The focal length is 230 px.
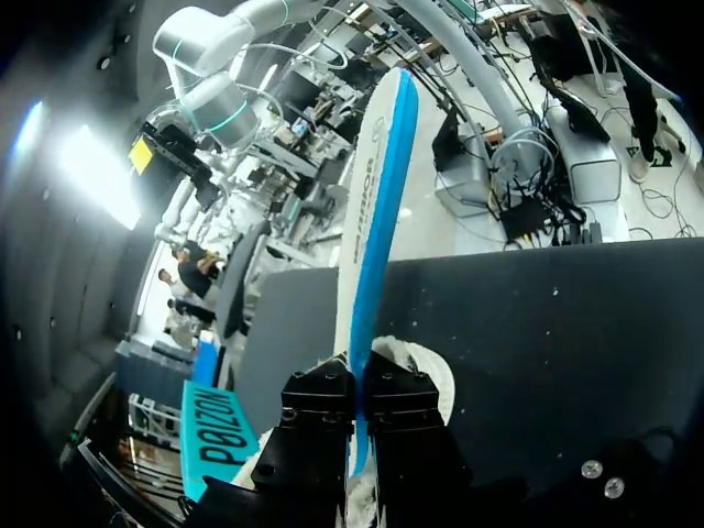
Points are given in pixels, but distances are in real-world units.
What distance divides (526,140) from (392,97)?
790 millimetres

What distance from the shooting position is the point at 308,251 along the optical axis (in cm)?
236.3

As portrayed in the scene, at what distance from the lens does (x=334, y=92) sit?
11.037ft

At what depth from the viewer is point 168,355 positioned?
1.317 metres

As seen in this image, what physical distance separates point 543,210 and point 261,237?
1350 mm

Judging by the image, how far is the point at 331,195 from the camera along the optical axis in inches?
75.78

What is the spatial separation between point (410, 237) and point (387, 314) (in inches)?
44.43

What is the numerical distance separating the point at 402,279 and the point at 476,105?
181.4cm

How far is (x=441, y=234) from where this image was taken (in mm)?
1123

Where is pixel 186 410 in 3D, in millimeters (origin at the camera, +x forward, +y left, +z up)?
(317, 359, -294)

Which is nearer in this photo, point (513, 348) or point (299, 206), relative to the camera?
point (513, 348)

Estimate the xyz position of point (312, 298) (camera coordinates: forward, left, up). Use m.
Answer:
(0.378, 0.075, -0.047)

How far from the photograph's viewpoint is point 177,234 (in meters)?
1.094

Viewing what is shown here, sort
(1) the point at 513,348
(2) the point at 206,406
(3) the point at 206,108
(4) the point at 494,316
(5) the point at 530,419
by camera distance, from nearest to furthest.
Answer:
(5) the point at 530,419 → (1) the point at 513,348 → (4) the point at 494,316 → (3) the point at 206,108 → (2) the point at 206,406

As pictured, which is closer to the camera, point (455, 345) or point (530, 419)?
point (530, 419)

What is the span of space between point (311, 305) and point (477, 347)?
0.278 meters

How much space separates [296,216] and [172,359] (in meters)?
2.400

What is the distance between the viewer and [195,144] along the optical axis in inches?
8.78

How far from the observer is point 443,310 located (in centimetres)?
18.9

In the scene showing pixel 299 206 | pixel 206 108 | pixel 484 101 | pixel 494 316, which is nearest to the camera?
pixel 494 316

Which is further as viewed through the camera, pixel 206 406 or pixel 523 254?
pixel 206 406

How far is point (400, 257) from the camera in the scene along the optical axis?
51.35 inches

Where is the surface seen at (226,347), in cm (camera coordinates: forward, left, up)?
(111.5, 75.2, -43.5)
